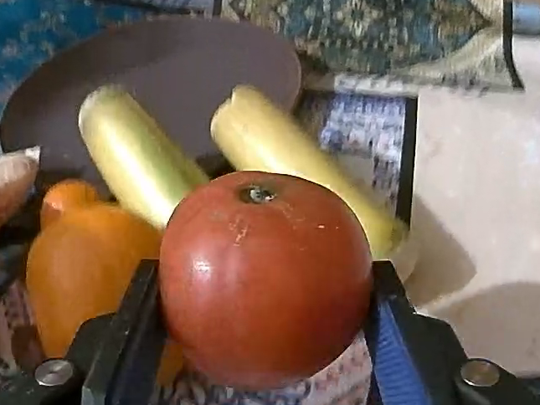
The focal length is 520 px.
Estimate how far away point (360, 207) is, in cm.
18.9
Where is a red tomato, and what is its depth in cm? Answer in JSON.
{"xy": [264, 261], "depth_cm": 9.2}
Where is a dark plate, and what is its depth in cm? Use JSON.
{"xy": [181, 64], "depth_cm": 36.3}
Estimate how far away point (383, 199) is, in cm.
24.3
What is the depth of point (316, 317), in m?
0.091
